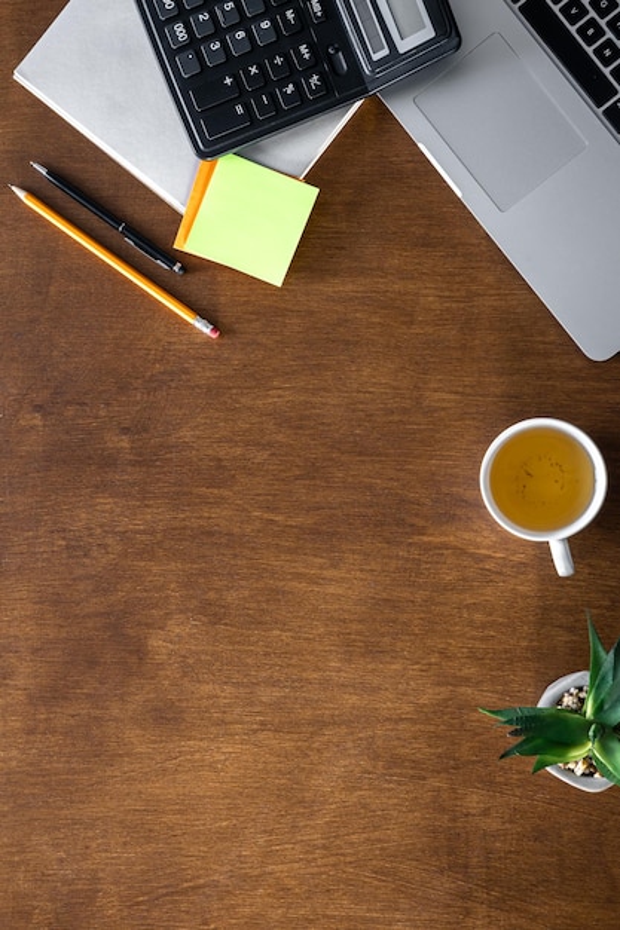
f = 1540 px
Check whether the distance from the camera to the white ceramic mug exceeds 40 cm. Return a boolean. Answer: True
How far into the scene is the yellow pencil, counting from the camera? Use a full sentence. Answer: The photo places the yellow pencil at a depth of 111 cm.
what is distance of the green sticky note to the camera
Use a full sentence. Answer: The range from the camera to the green sticky note is 111 cm.
